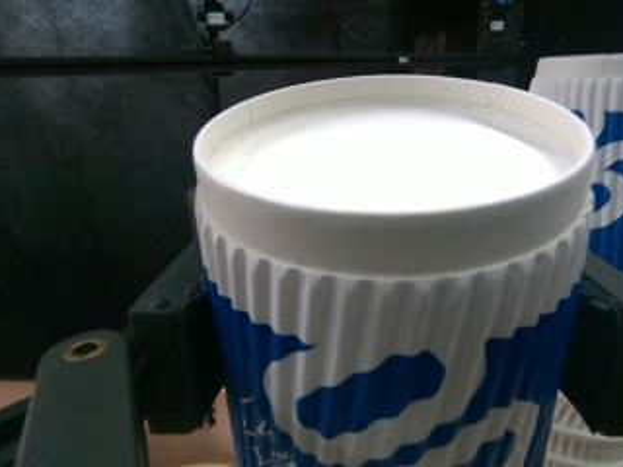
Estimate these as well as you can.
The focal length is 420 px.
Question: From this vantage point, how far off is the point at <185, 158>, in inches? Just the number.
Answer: 47.5

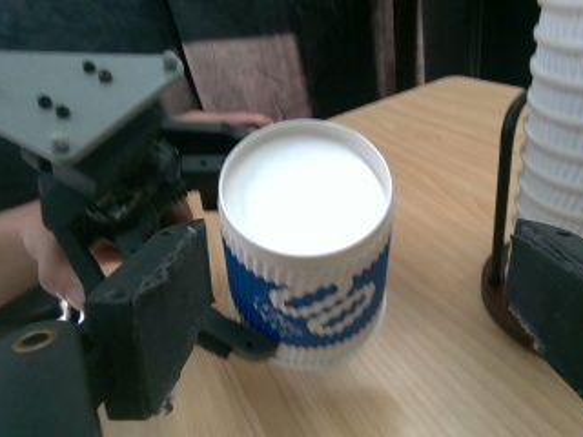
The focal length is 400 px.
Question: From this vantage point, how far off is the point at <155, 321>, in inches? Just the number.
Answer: 2.8

